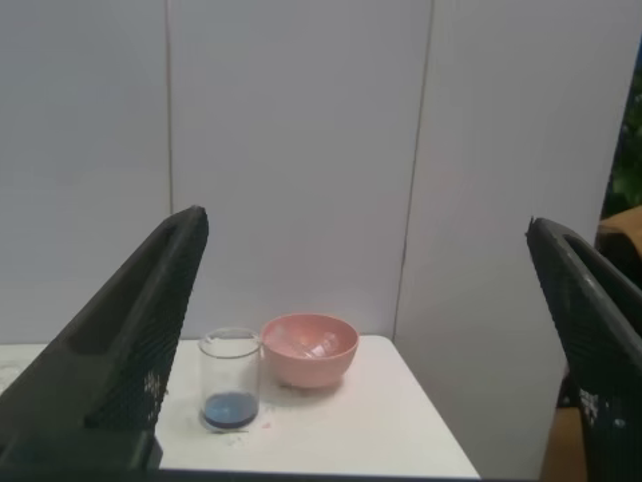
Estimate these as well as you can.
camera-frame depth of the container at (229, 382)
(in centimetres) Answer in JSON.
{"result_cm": 52.8}
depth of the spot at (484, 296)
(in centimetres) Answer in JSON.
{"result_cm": 84.4}
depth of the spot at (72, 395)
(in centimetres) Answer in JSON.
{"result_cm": 6.9}
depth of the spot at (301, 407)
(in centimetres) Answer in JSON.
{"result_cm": 59.8}
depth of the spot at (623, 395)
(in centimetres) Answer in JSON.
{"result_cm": 7.8}
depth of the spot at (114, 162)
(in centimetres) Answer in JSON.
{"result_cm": 67.2}
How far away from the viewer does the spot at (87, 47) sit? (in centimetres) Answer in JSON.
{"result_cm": 62.5}
